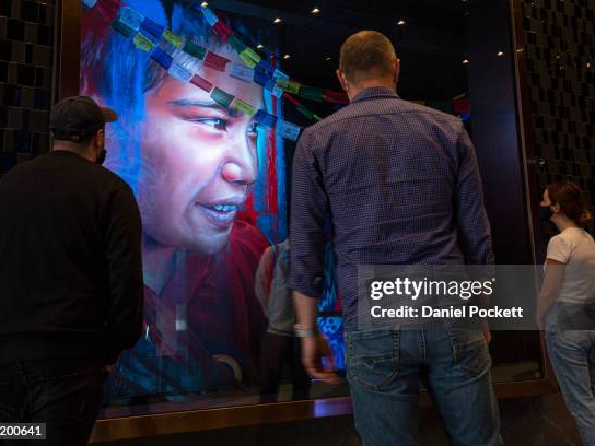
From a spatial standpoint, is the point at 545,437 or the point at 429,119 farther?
the point at 545,437

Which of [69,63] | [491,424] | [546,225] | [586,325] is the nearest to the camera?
[491,424]

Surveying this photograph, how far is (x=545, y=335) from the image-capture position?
2.60 meters

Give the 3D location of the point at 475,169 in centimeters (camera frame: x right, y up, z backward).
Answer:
(39, 12, -133)

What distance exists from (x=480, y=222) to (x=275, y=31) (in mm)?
1744

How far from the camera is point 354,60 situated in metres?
1.38

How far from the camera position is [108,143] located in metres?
2.25

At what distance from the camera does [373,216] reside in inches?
49.3

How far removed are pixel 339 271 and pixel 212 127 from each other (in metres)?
1.39

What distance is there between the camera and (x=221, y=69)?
2594 mm

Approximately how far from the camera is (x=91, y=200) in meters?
1.37

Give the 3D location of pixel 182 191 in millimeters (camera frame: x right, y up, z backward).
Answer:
(-466, 126, -2432)

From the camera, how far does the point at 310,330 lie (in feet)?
4.25

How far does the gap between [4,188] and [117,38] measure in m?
1.13

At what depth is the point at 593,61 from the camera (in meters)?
3.38

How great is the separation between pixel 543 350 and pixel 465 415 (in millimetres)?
1841

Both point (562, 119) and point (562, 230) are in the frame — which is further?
point (562, 119)

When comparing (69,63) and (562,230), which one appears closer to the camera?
(69,63)

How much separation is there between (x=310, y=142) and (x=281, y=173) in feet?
4.30

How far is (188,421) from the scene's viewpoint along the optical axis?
2.08m

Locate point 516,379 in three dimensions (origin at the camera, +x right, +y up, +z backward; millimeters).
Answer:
(1013, -725, -2779)

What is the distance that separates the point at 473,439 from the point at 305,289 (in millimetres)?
450

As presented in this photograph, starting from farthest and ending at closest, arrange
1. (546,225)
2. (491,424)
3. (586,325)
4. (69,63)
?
(546,225)
(586,325)
(69,63)
(491,424)
